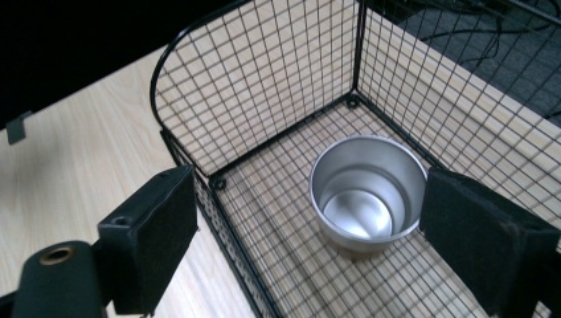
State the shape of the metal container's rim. The rim of the metal container is round.
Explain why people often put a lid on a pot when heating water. A lid traps heat and steam, so the water boils faster.
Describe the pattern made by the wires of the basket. A grid of small squares
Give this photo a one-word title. Basket
How much more depth does point x=315, y=107 have than the steel cup at x=367, y=192, in m? A rough figure will do. Leave out the unit. 0.07
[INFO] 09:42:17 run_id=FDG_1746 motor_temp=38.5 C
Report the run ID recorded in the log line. The run ID is FDG_1746.
